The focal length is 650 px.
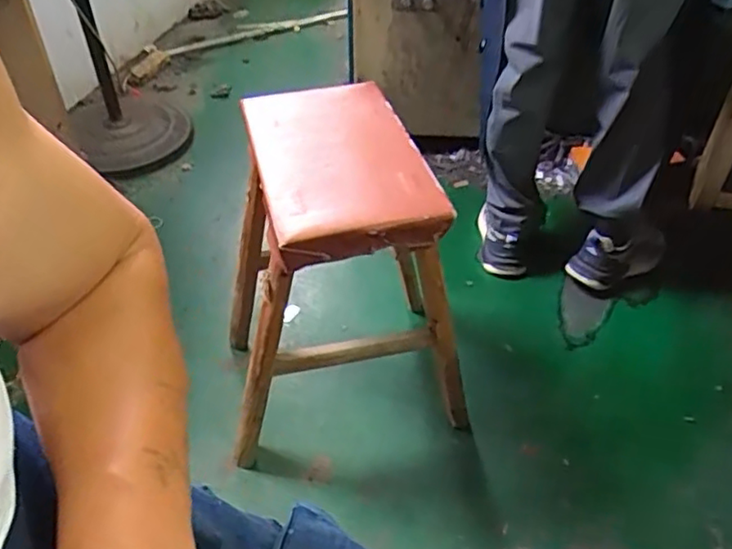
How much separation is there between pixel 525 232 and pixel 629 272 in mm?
254

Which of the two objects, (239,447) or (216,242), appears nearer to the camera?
(239,447)

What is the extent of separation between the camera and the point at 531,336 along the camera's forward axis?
1368 mm

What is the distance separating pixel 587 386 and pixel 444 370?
32.9cm

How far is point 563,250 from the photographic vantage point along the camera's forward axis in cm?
145.5

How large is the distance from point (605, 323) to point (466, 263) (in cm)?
32.8

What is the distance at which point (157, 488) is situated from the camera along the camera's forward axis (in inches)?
11.68

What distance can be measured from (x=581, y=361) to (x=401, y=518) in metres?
0.52

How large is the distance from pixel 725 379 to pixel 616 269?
0.30 m

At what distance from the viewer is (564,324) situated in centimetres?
139.7

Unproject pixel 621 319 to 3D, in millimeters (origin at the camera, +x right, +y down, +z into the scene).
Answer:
(544, 96, 1409)

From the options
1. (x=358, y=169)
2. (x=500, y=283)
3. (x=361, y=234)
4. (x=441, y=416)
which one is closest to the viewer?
(x=361, y=234)

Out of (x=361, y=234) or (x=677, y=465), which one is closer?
(x=361, y=234)

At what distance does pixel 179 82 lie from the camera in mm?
2260

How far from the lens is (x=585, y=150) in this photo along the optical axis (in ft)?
5.81

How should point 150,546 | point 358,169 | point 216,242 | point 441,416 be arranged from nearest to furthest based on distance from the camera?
1. point 150,546
2. point 358,169
3. point 441,416
4. point 216,242

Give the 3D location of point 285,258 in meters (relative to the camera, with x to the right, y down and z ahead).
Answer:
(-0.097, -0.020, 0.777)

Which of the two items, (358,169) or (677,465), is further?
(677,465)

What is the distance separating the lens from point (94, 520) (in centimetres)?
27.5

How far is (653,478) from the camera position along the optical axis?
1.12m

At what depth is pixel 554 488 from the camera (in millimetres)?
1099

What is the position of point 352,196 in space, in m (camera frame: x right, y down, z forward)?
(-0.019, -0.102, 0.860)

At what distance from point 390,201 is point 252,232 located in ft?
1.10
